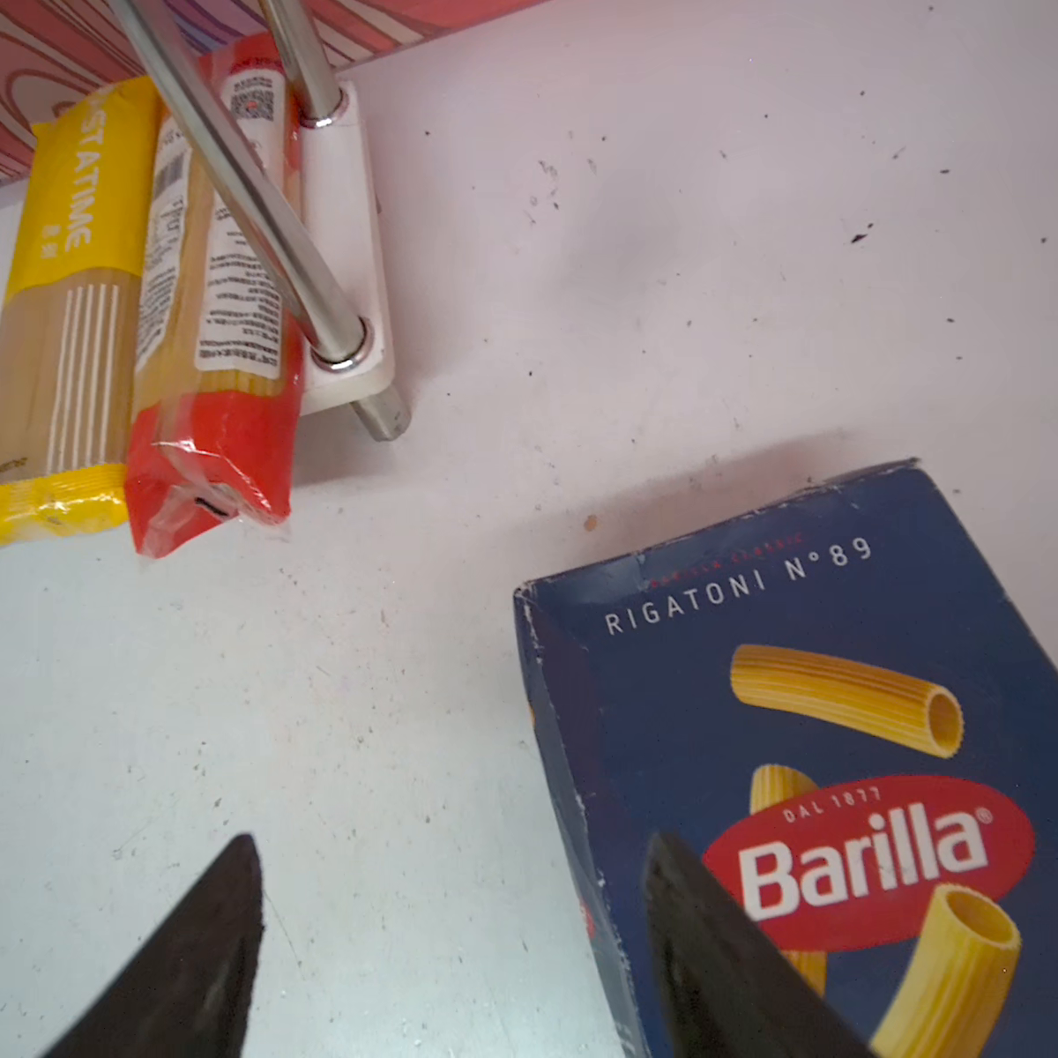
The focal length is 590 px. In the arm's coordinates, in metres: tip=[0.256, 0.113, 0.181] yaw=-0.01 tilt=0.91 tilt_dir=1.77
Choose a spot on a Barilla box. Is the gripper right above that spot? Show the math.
Barilla box: pixel (802, 696)
Where the gripper would land: (541, 826)
Gap right in the image ≈ 0.090 m
Gap up in the image ≈ 0.037 m
Image right, in the arm's axes = (cos(yaw), sin(yaw)) = (cos(-0.01), sin(-0.01)) = (1.000, -0.010)
Image up, in the arm's axes = (-sin(yaw), cos(yaw)) = (0.010, 1.000)
Move = gap right × image right + gap up × image up = 0.090 × (1.000, -0.010) + 0.037 × (0.010, 1.000) = (0.090, 0.036) m
Goal = tip + move = (0.256, 0.113) + (0.090, 0.036) = (0.346, 0.149) m
Distance to move = √(0.090² + 0.036²) = 0.097 m
Lined up (within 0.02 m)? 0.097 ≥ 0.02, so no
